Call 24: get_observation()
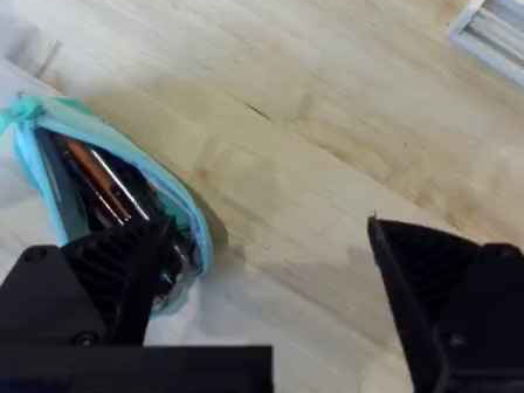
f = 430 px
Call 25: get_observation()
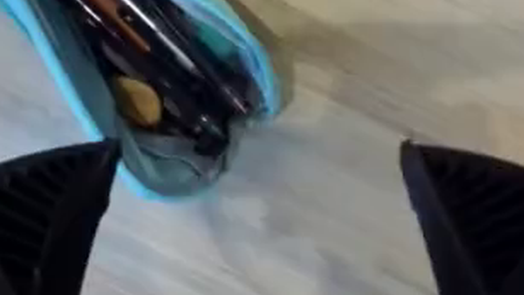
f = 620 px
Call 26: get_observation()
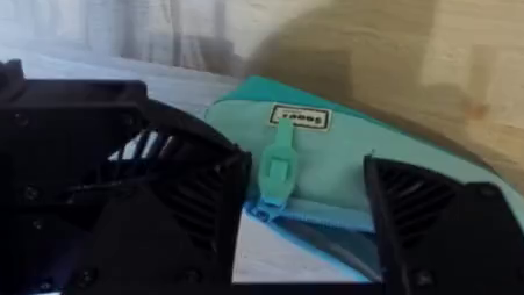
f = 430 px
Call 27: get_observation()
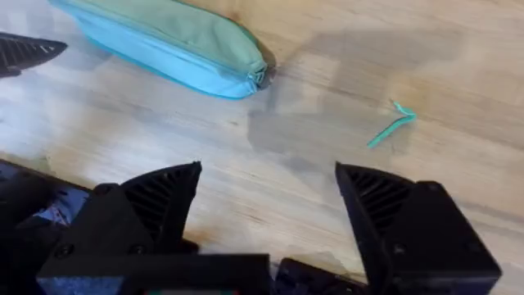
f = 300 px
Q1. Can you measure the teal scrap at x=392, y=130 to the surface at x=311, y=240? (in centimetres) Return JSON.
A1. {"estimate_cm": 18.7}

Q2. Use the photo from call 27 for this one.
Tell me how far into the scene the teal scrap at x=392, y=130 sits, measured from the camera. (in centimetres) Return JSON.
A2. {"estimate_cm": 36.6}

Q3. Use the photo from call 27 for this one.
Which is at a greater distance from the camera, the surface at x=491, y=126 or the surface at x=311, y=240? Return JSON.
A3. {"estimate": "surface at x=311, y=240"}

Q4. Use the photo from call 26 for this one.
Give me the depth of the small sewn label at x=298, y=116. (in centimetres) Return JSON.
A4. {"estimate_cm": 23.5}

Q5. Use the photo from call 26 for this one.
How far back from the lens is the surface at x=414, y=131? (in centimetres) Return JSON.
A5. {"estimate_cm": 26.9}

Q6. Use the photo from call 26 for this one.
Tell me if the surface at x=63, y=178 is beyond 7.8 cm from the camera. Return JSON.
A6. {"estimate": true}

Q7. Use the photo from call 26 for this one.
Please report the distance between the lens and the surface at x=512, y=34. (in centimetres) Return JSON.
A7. {"estimate_cm": 23.5}

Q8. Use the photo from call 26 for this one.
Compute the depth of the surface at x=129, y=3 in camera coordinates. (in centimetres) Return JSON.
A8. {"estimate_cm": 27.2}

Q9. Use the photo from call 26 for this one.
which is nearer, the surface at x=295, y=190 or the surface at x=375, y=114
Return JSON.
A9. {"estimate": "surface at x=295, y=190"}

